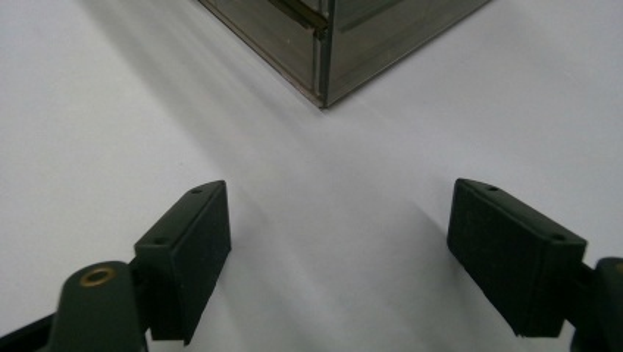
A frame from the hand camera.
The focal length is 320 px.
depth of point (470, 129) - 5.0 in
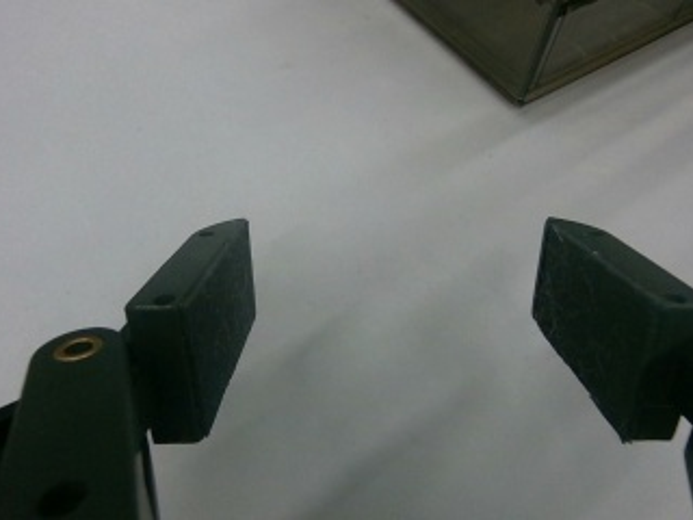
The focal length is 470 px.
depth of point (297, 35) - 7.3 in
